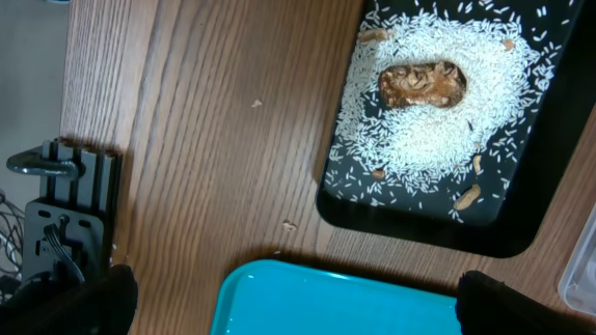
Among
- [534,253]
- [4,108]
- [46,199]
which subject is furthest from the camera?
[4,108]

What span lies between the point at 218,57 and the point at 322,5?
9.4 centimetres

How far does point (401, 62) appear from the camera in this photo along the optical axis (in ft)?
0.889

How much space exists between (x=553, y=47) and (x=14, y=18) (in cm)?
126.6

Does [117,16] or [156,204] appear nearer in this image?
[117,16]

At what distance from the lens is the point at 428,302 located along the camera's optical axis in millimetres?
338

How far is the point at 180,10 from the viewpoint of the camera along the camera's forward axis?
269mm

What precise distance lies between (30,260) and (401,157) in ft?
1.139

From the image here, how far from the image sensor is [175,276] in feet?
1.108

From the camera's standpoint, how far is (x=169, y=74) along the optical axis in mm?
283

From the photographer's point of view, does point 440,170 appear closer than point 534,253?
Yes

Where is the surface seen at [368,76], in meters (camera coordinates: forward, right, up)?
(0.277, 0.058, 0.075)

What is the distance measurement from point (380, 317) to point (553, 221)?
0.189 m

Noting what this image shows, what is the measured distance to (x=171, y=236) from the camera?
0.325 metres

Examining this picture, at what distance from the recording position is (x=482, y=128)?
28.6 cm

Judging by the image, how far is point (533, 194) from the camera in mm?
292

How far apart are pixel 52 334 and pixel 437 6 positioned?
29.7 centimetres

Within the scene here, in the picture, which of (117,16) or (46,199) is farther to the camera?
(46,199)

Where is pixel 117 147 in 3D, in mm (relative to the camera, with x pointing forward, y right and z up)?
(301, -162, 18)

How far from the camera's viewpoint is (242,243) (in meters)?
0.326

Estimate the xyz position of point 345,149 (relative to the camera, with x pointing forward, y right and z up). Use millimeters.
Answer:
(296, 41, 15)

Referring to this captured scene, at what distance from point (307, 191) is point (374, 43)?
0.139 metres

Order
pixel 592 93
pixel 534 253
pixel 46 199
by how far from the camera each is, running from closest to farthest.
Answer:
pixel 592 93 → pixel 46 199 → pixel 534 253
